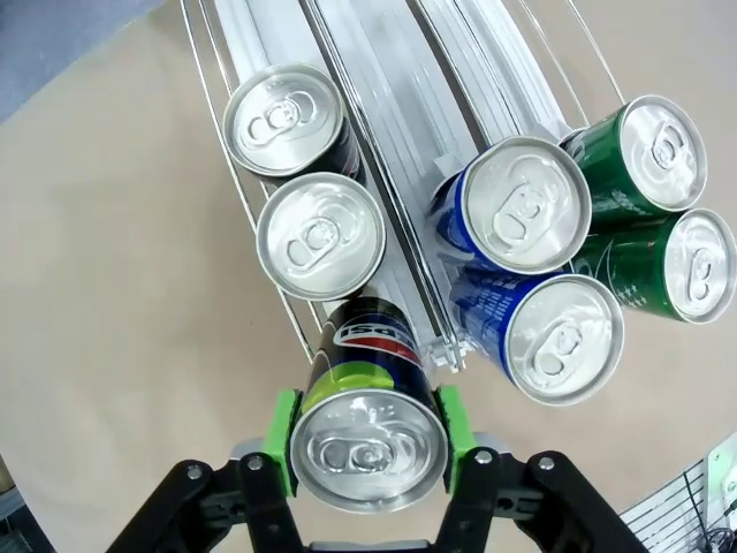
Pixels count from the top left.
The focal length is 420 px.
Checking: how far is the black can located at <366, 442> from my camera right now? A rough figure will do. approx. 12 cm
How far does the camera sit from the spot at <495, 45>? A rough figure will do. approx. 27 cm
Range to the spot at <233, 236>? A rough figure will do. approx. 29 cm
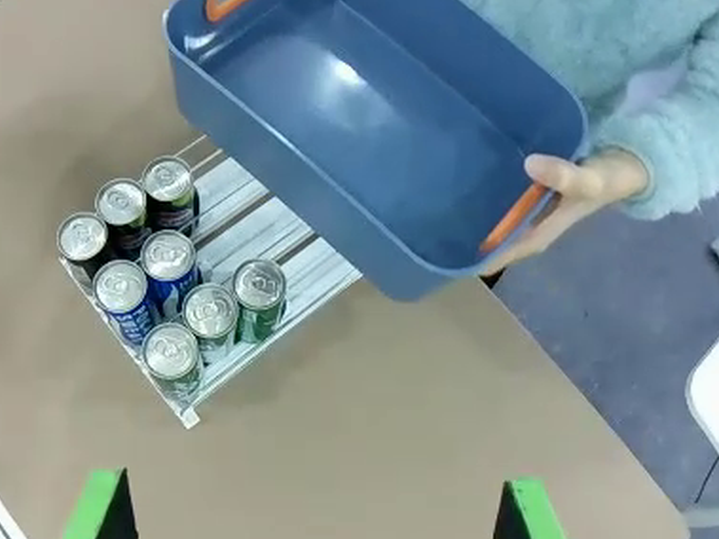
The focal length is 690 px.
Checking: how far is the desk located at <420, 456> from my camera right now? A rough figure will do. approx. 74 cm
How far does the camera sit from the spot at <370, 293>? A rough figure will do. approx. 79 cm
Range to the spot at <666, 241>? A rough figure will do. approx. 198 cm
